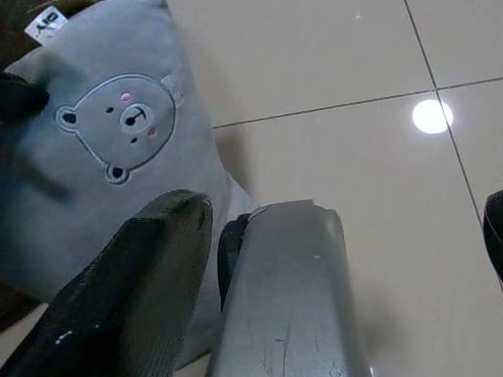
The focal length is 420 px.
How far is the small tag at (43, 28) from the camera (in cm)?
31.5
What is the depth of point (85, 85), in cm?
31.6
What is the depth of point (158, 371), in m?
0.073
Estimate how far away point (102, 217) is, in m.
0.343
